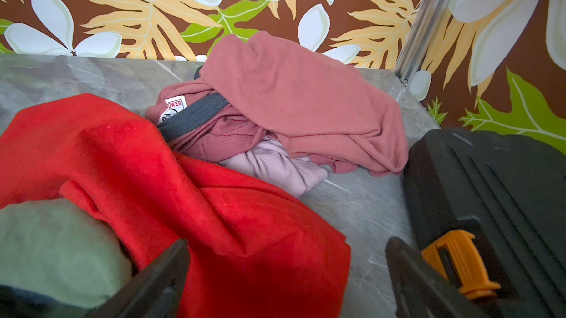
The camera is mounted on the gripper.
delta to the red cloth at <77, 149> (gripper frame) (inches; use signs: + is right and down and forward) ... [-5.3, -0.6, 2.2]
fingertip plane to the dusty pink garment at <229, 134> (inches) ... 5.3
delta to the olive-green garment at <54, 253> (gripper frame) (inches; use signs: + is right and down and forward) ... [-4.5, 0.4, 0.3]
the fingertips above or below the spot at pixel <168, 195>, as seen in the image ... below
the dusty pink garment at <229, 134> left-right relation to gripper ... left
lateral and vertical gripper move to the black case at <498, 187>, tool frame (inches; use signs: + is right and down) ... [6.6, 0.9]
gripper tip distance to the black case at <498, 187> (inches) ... 7.1
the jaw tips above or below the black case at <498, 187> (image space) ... below
